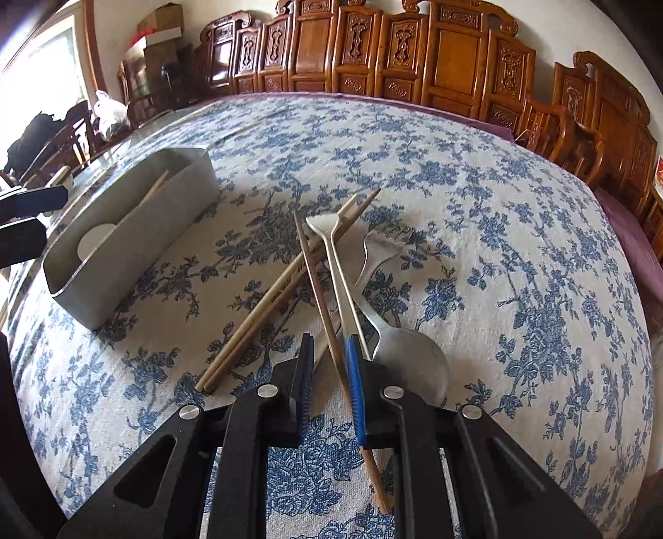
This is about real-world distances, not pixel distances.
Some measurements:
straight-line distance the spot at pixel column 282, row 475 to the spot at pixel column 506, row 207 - 31.3 cm
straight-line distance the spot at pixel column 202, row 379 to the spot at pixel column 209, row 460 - 8.3 cm
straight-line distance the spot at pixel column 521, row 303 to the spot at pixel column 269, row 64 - 157.5 cm
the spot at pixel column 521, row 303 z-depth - 15.4 cm
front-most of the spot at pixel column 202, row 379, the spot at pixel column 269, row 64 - the spot at pixel column 202, row 379
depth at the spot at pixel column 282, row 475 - 10.0 cm
